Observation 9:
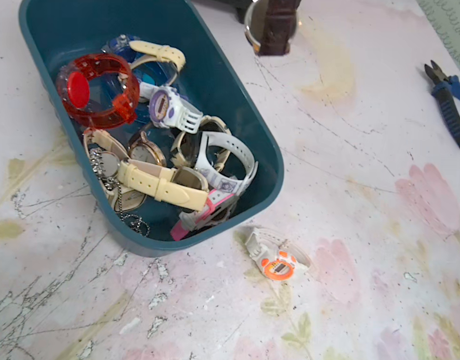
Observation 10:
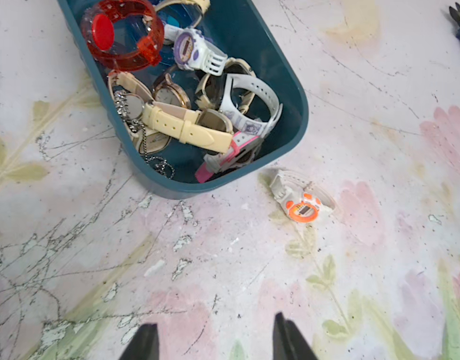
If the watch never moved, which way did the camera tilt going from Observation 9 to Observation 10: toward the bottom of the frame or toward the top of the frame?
Toward the bottom of the frame
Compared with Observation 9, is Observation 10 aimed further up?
No
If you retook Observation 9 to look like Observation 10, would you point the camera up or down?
Down
